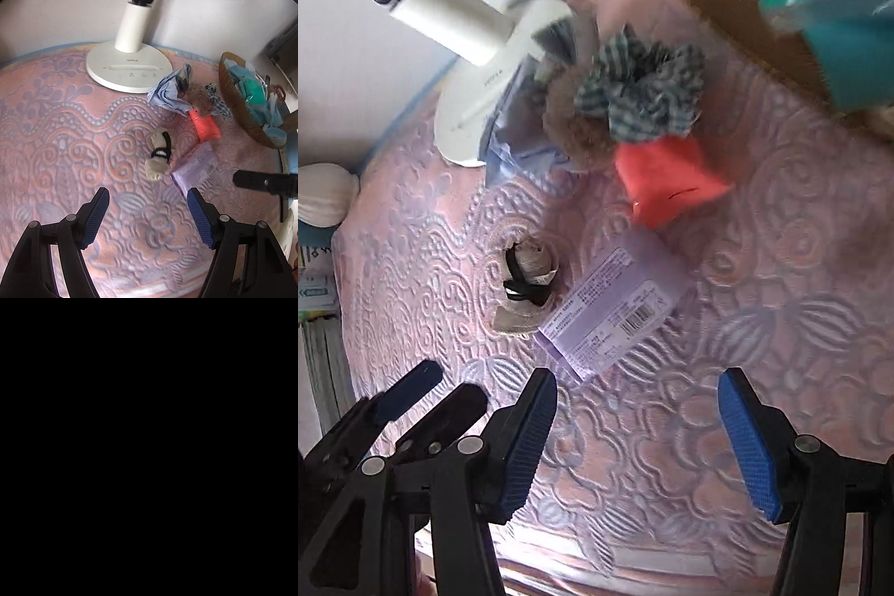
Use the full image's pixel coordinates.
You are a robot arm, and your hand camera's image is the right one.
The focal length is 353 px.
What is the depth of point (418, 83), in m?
0.305
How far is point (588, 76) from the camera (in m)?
0.136
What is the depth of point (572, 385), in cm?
20.1
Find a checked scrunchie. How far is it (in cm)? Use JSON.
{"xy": [641, 92], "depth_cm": 12.5}
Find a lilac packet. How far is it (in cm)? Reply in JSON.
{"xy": [613, 304], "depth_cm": 16.5}
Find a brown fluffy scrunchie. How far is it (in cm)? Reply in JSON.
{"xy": [570, 127], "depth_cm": 14.3}
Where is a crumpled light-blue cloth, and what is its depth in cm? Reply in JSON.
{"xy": [511, 133], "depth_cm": 16.5}
